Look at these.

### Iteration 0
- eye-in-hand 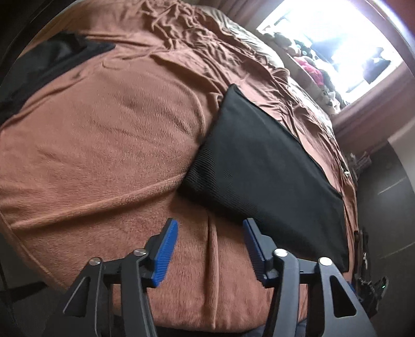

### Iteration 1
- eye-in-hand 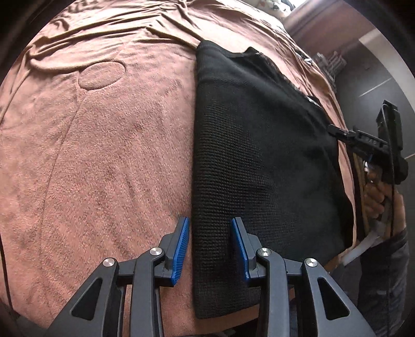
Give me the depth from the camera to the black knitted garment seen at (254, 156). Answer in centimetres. The black knitted garment seen at (254, 156) sits about 14.1 cm away.
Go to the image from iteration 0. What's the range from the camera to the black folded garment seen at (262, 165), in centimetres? About 23.7 cm.
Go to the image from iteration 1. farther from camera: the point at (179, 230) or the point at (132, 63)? The point at (132, 63).
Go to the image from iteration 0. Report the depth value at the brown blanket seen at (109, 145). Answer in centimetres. 14.2 cm.
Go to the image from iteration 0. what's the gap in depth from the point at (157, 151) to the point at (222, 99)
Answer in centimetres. I'd say 11.1 cm.
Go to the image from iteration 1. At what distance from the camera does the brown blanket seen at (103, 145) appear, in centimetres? Depth: 10.3 cm.
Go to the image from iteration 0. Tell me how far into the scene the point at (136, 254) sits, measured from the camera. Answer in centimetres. 7.0 cm, roughly.
